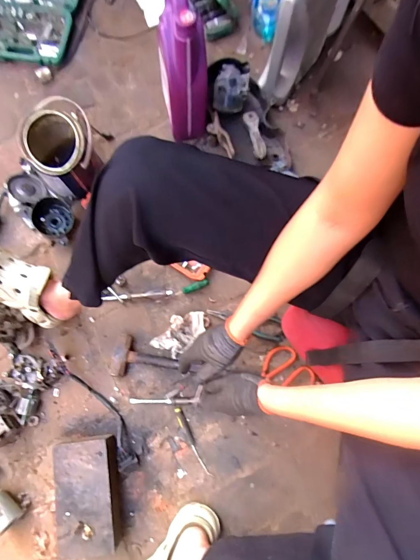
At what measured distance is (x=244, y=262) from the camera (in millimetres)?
484

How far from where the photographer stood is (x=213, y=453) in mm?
704

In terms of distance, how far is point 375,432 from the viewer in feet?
1.20

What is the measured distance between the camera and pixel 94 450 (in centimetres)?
62.9

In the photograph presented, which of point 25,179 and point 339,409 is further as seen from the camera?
point 25,179

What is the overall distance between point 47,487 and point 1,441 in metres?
0.15

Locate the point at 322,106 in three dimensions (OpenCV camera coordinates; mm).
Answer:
(319, -490, 1006)

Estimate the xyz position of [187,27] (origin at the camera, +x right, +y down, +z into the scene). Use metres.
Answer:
(-0.048, -0.475, 0.665)

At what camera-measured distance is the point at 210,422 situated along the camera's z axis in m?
0.72

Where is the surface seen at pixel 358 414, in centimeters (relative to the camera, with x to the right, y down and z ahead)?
(17.9, 16.6, 38.4)

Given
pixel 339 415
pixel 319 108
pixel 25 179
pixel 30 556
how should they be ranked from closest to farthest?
pixel 339 415 → pixel 30 556 → pixel 25 179 → pixel 319 108

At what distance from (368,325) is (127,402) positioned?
54.5 cm

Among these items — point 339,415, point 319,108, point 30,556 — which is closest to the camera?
point 339,415

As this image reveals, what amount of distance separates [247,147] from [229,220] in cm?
52.7

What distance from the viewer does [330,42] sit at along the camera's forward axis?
3.471ft

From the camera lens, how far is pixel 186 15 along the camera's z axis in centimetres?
66.4

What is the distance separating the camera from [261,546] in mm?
478

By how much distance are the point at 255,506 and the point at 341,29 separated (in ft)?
4.12

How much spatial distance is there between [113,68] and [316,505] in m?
1.26

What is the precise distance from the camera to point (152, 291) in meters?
0.80

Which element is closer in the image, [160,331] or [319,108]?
[160,331]

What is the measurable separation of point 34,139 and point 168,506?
0.92 m

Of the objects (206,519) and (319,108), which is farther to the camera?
(319,108)
